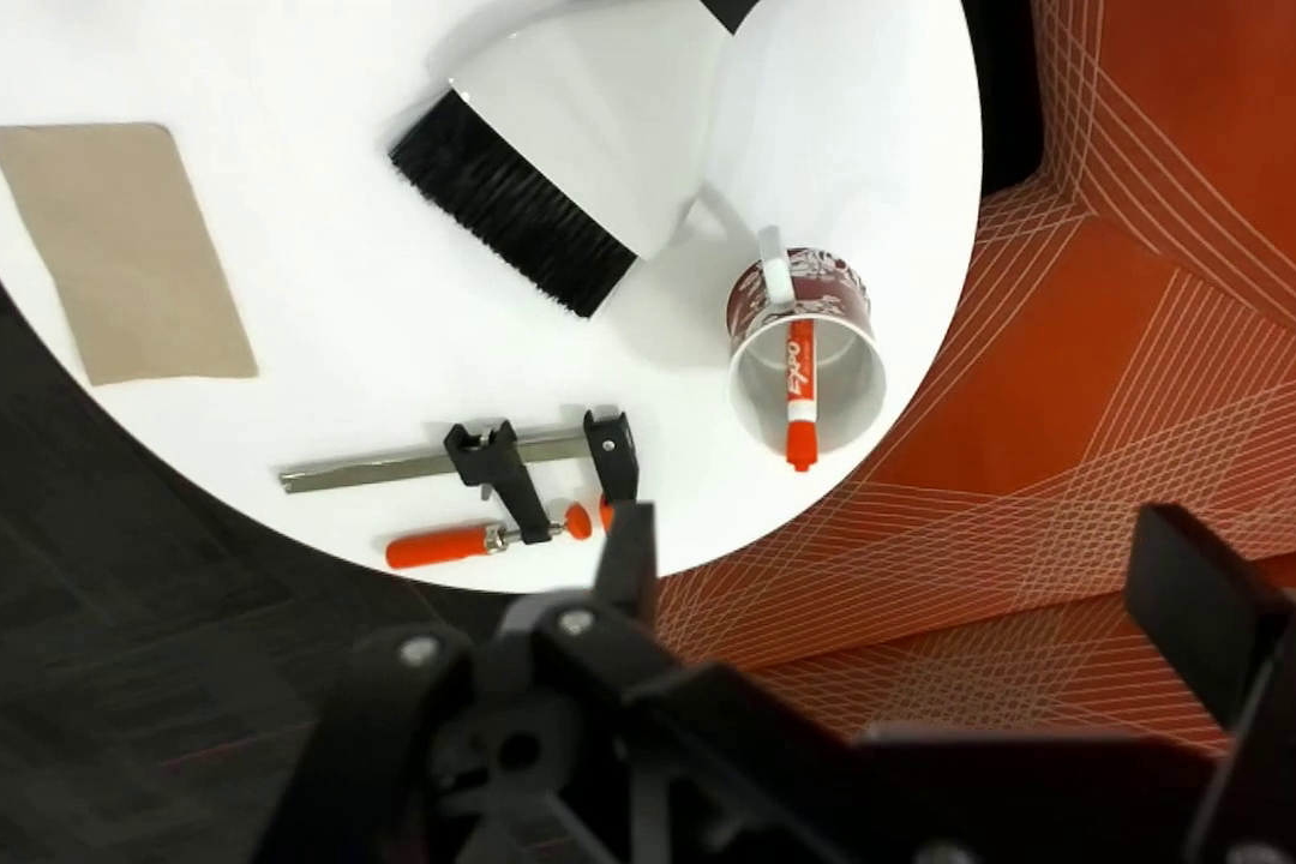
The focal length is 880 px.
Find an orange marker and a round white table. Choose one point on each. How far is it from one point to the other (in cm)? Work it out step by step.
Orange marker: at (799, 373), depth: about 44.6 cm
Round white table: at (359, 312), depth: about 55.3 cm
Offset across the image: about 27.1 cm
Depth offset = 55.3 - 44.6 = 10.7 cm
Distance = sqrt(offset across the image^2 + depth offset^2) = sqrt(27.1^2 + 10.7^2) = 29.1 cm
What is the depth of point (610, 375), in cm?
58.1
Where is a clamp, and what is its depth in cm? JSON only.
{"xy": [513, 486], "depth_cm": 60.6}
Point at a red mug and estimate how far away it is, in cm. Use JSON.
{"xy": [831, 288], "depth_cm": 49.9}
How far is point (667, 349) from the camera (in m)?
0.572
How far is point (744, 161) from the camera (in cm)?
50.3
